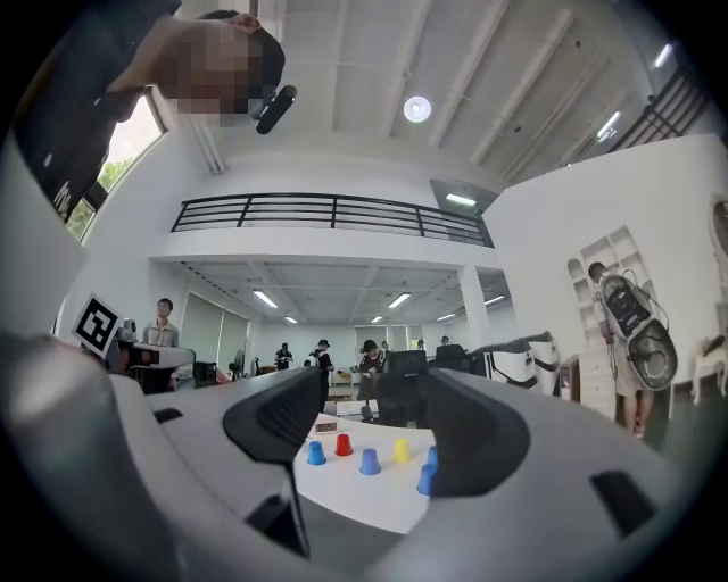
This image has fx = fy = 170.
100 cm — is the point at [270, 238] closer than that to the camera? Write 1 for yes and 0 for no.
0
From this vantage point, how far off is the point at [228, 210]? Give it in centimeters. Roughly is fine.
225
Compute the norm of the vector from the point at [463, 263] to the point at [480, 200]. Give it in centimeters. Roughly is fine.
428
